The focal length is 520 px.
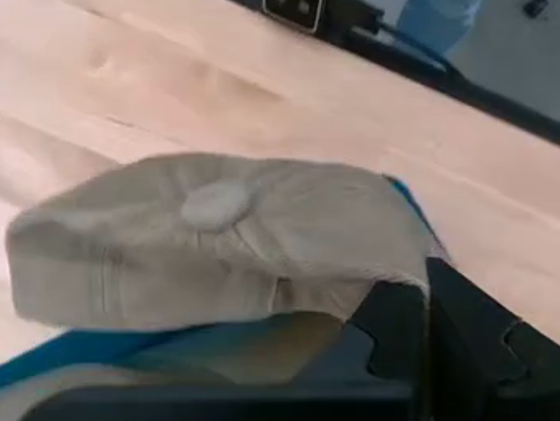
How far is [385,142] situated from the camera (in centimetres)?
37.2

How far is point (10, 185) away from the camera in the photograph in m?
0.36

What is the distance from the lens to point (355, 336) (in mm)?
71

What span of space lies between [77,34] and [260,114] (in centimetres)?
14.3

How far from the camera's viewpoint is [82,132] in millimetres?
375

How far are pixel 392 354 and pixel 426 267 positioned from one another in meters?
0.04

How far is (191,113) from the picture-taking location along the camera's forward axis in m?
0.38

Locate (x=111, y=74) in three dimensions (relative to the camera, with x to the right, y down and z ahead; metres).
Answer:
(-0.116, -0.096, 0.388)

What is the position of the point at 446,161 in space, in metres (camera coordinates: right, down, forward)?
(0.123, -0.036, 0.368)

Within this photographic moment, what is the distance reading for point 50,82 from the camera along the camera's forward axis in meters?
0.39

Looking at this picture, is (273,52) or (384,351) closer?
(384,351)

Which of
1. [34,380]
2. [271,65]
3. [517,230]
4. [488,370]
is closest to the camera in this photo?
[488,370]

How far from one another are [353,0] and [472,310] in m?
0.33

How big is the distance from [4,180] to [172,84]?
123 millimetres

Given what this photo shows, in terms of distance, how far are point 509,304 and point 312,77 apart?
0.22m

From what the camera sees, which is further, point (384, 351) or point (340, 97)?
point (340, 97)

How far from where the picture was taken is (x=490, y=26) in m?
1.35

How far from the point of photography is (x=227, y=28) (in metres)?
0.40

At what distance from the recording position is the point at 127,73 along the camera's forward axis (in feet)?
1.27

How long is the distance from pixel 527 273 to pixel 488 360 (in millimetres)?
318

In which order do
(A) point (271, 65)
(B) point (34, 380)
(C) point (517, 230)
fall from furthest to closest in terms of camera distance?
1. (A) point (271, 65)
2. (C) point (517, 230)
3. (B) point (34, 380)

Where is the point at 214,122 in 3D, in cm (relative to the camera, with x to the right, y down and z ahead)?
(-4.4, -6.2, 37.7)

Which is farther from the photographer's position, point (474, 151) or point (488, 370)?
point (474, 151)
